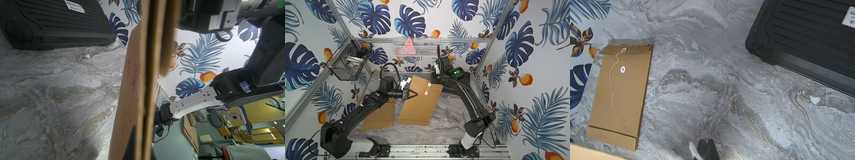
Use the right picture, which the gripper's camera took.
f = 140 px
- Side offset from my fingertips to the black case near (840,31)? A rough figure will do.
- Right 28 cm.
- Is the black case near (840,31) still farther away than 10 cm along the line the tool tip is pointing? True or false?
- True.
